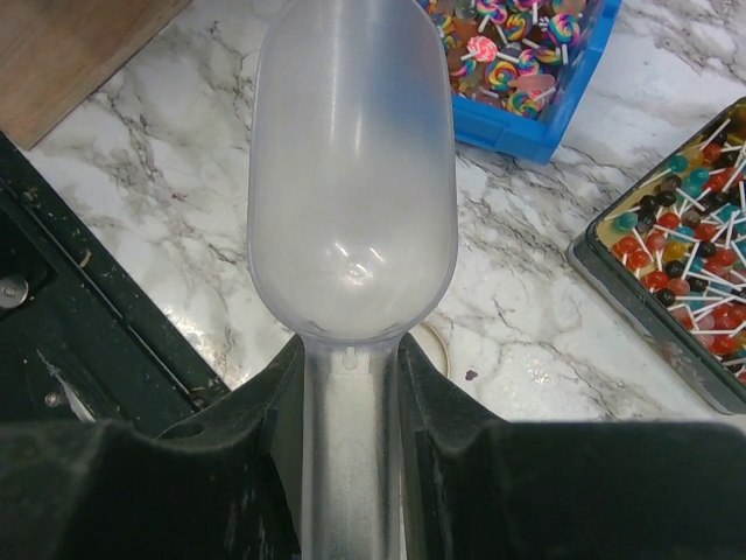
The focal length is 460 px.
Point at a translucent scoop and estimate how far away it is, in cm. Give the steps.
Pixel: (353, 183)
Edges: (253, 279), (449, 279)
Span in the image = 449 - 253 = 196 px
True span ≈ 5.2 cm
Distance = focal length × true span / span in the image = 460 × 5.2 / 196 = 12.2 cm
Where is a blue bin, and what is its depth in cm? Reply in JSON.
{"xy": [493, 128], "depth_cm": 34.4}
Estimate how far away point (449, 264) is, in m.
0.123
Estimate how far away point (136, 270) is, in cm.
38.7
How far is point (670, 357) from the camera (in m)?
0.332
